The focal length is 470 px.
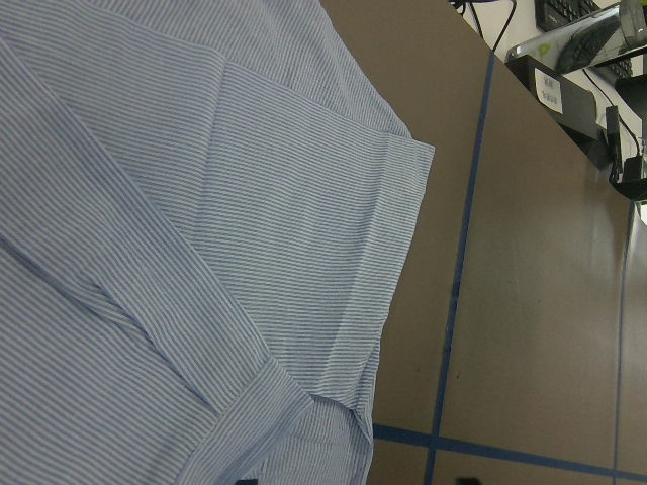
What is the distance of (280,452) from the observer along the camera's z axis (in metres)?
0.285

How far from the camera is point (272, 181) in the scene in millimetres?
297

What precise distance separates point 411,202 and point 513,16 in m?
0.570

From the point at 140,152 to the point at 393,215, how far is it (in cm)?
19.2

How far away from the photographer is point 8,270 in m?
0.204

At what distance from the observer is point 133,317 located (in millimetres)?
235

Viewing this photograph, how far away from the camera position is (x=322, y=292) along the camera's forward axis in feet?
1.025

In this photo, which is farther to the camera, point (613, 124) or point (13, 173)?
point (613, 124)

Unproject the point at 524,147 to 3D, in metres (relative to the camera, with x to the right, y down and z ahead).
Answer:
(0.226, -0.111, 0.531)

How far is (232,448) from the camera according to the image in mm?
261

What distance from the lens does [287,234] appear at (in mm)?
302

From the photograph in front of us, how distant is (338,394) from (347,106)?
208 millimetres

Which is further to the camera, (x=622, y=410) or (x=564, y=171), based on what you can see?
(x=622, y=410)

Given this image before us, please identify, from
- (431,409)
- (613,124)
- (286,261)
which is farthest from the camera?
(613,124)

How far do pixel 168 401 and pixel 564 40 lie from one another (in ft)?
2.373

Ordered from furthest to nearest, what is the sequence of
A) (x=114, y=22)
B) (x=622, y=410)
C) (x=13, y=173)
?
(x=622, y=410) > (x=114, y=22) > (x=13, y=173)

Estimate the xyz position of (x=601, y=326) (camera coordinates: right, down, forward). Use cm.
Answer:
(37.1, 10.9, 62.8)

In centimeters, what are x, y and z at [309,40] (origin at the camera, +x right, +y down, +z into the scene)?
(-1.0, -14.4, 33.0)

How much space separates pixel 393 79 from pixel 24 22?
26.7 cm

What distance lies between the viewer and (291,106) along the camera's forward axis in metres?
0.315

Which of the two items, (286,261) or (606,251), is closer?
(286,261)

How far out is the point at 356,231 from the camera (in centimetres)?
33.6

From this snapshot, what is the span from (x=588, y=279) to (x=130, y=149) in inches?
23.16
